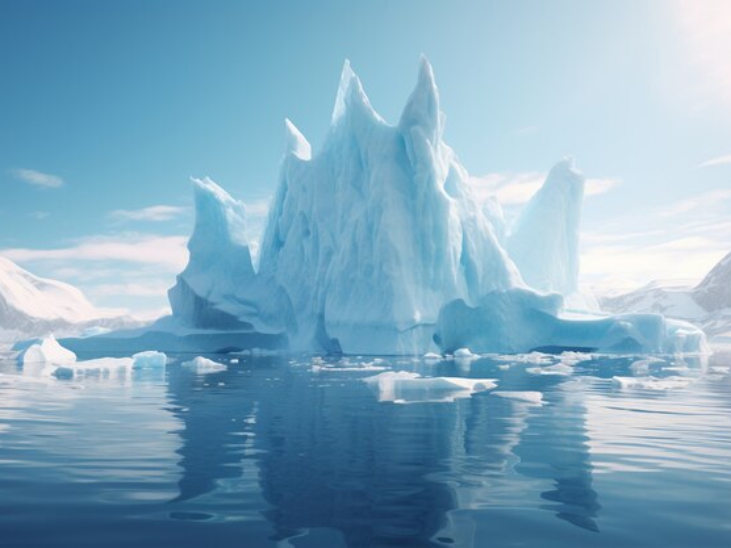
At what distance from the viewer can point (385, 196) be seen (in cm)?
3041

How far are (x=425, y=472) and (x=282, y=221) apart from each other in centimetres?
3304

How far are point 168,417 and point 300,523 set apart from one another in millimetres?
5846

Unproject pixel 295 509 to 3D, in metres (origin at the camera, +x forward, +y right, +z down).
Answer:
(4.44, -0.54, 1.82)

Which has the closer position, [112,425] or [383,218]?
[112,425]

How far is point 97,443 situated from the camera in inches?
276

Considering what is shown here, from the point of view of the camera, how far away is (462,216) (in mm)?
33401

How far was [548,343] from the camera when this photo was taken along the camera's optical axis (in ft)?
101

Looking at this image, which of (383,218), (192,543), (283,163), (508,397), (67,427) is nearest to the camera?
(192,543)

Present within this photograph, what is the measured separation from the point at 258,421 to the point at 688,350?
107 feet

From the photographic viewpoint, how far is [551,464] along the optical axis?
5975 millimetres

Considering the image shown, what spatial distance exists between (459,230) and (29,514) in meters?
28.4

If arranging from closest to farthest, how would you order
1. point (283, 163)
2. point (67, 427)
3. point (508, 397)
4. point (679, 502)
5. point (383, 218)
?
point (679, 502)
point (67, 427)
point (508, 397)
point (383, 218)
point (283, 163)

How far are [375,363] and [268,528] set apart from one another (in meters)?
19.2

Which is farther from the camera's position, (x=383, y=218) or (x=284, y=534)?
(x=383, y=218)

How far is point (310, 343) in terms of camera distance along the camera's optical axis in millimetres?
34142

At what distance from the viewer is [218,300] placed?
118ft

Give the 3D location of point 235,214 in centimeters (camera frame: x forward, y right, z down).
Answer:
(4064, -918, -420)

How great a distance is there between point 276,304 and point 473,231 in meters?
13.2

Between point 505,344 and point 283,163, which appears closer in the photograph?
point 505,344

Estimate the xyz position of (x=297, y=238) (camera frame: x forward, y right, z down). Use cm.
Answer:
(3607, -426, -224)

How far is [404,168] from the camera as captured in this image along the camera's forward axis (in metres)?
31.3

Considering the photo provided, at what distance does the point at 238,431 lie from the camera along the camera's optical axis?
7.91 m
